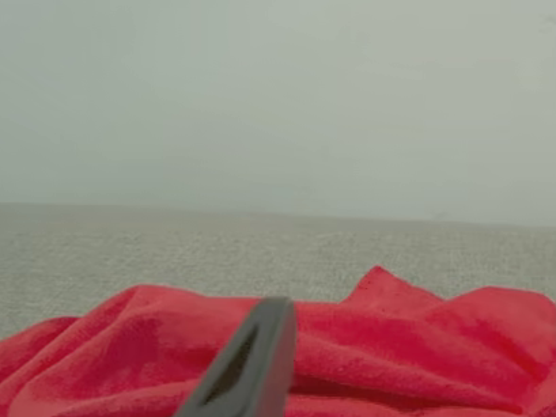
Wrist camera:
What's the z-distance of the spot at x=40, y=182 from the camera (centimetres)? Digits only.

74.4

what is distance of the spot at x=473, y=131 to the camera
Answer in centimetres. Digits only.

59.3

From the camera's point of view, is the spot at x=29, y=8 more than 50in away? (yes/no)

No.

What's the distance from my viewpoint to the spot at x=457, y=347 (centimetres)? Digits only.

25.1

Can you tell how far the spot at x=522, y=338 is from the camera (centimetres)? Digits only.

25.2

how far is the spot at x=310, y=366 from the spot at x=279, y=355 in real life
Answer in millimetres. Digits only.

146

